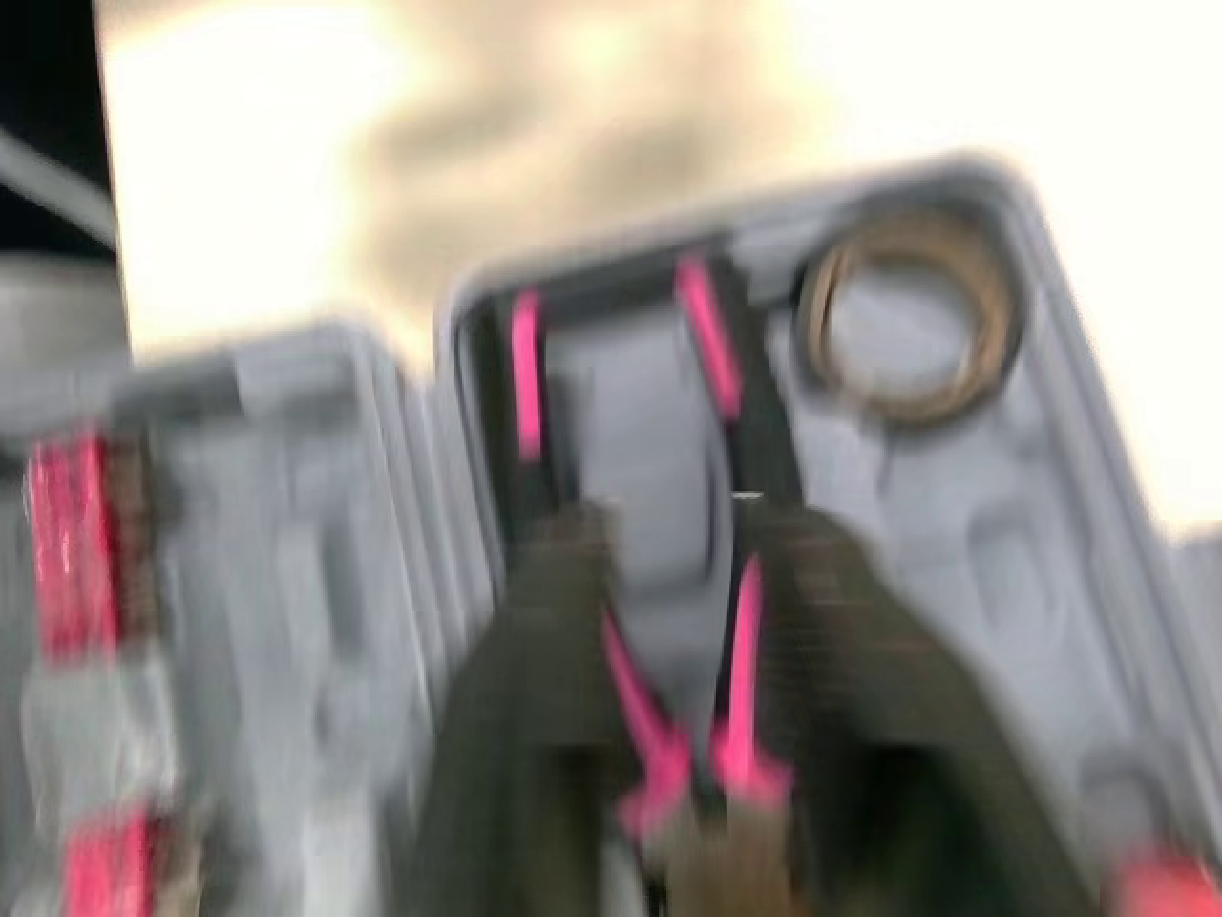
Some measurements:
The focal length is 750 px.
Question: Would the brown tape roll go between two walls 4in apart? Answer yes or no.
Answer: Yes.

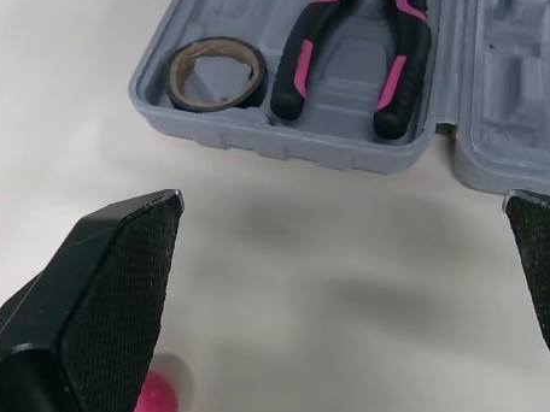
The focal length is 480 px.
Question: Would the tape roll go between two walls 3in apart? Answer yes or no.
Answer: Yes.

